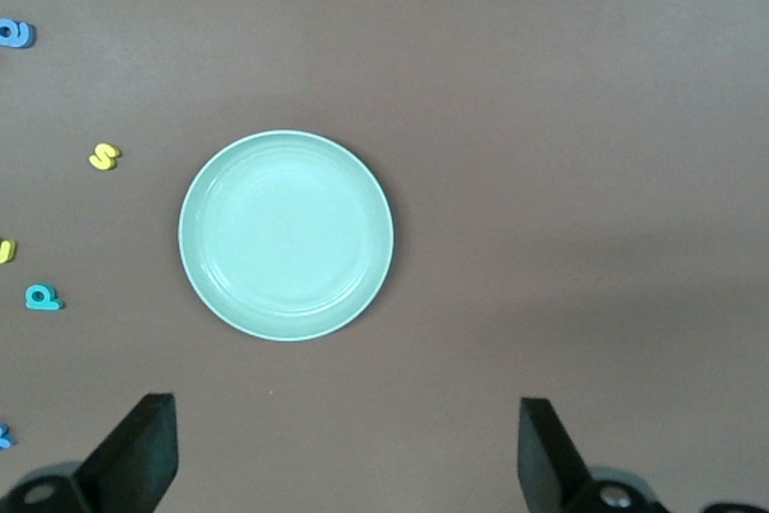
the blue plate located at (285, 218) z distance from camera: 56 centimeters
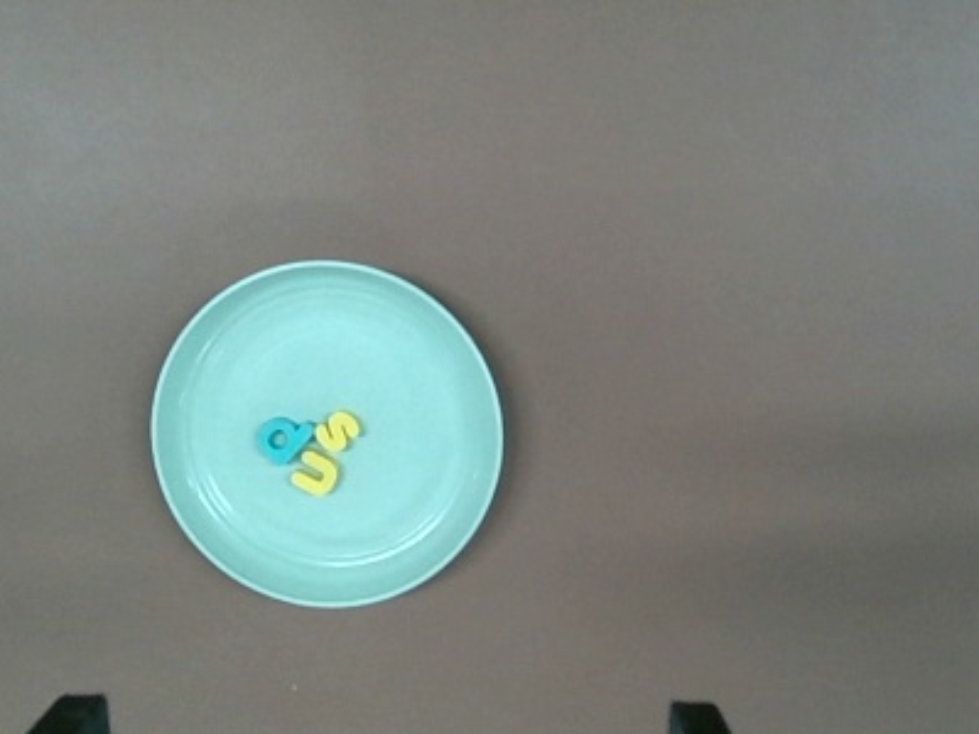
the blue plate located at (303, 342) z distance from camera: 55 centimeters
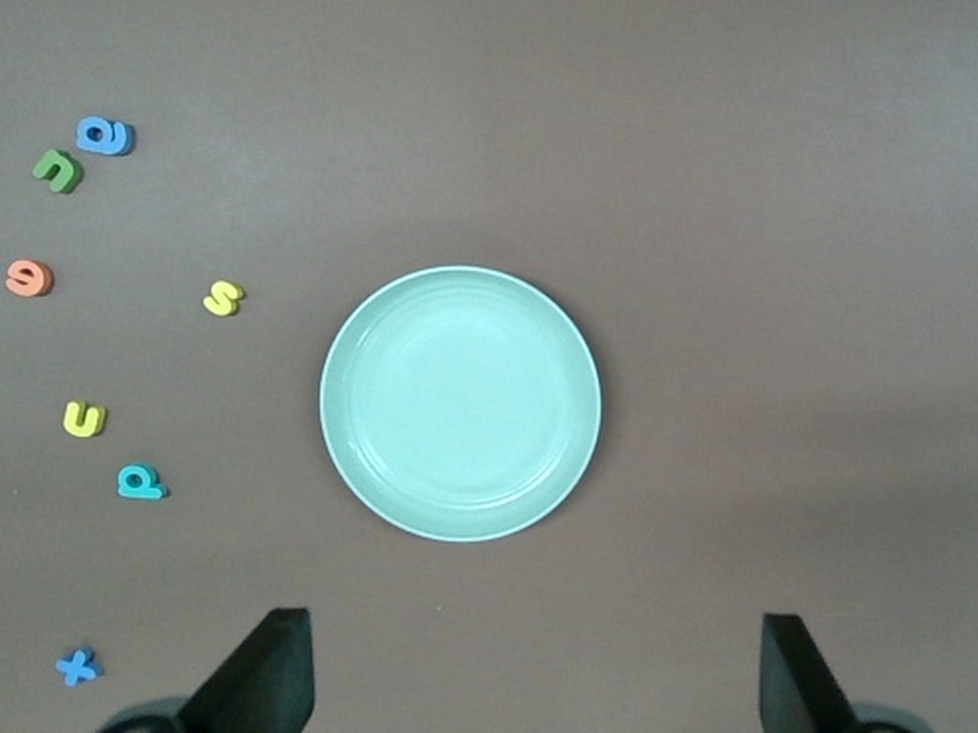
the blue plate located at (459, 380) z distance from camera: 56 centimeters
